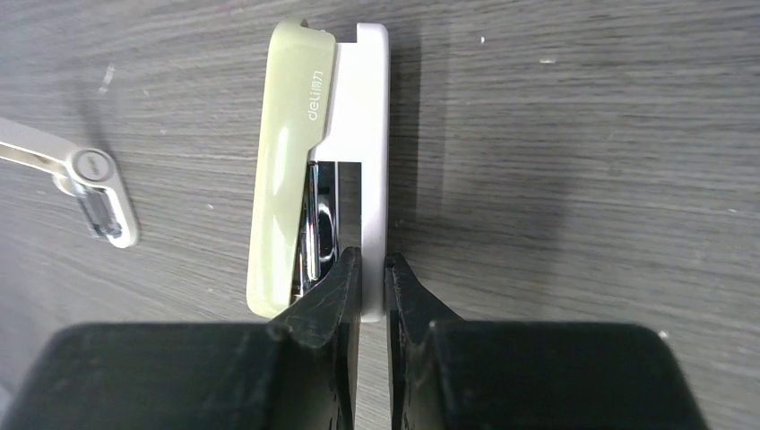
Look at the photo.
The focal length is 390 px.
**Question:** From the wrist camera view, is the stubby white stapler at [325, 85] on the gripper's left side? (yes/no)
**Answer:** Yes

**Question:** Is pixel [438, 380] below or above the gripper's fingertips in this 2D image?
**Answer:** Below

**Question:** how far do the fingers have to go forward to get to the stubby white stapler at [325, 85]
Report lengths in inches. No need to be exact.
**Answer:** 1 in

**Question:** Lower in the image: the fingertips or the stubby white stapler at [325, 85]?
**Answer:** The fingertips

